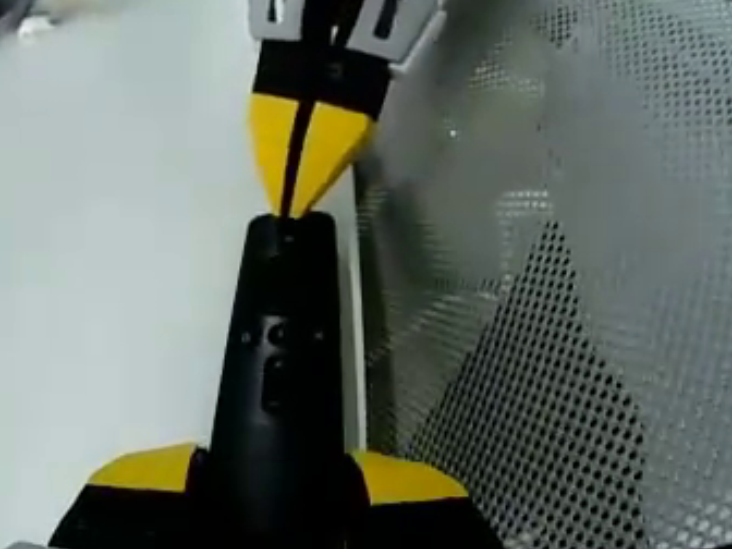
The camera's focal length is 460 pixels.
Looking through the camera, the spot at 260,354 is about 13.0 cm away.
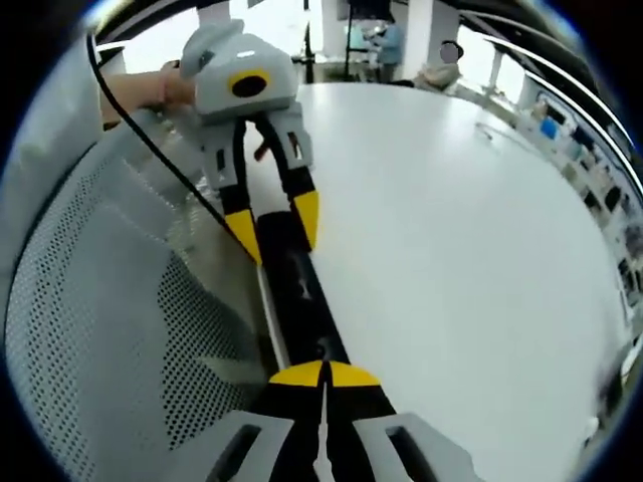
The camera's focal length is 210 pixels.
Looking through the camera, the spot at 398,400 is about 11.9 cm away.
